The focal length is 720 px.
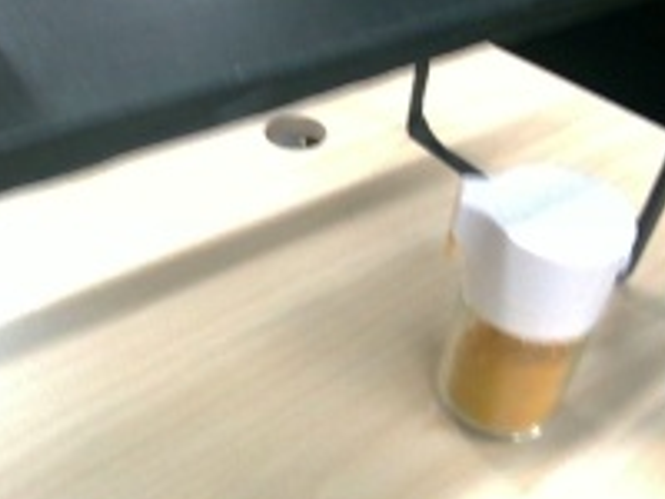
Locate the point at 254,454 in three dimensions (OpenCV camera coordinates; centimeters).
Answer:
(-3.7, 9.3, 33.5)

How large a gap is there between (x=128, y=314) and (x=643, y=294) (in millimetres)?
292

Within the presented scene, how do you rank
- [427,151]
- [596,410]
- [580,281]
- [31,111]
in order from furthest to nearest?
[427,151], [596,410], [580,281], [31,111]

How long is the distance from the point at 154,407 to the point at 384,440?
110mm

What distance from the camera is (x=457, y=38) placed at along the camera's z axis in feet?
0.834

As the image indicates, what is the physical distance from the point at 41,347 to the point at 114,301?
0.154 feet

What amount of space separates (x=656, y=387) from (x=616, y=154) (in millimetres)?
210

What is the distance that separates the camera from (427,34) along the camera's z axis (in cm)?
24.6

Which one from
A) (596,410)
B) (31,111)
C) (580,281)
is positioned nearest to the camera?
(31,111)

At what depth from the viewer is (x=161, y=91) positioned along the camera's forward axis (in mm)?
202

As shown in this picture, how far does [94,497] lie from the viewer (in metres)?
0.311

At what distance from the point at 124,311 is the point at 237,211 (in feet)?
0.348

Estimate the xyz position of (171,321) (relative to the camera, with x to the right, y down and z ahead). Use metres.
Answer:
(-0.088, 0.038, 0.388)

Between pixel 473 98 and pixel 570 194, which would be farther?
pixel 473 98

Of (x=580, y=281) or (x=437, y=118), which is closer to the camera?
(x=580, y=281)

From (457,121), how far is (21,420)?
37.2cm

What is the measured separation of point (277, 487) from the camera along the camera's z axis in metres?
0.323

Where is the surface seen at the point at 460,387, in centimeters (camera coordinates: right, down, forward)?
(5.8, 6.3, 34.3)

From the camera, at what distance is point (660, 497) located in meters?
0.337

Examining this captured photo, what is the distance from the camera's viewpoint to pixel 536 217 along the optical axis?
283 mm

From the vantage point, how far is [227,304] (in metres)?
0.401

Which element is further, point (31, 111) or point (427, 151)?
point (427, 151)

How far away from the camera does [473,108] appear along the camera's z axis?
57.0 cm
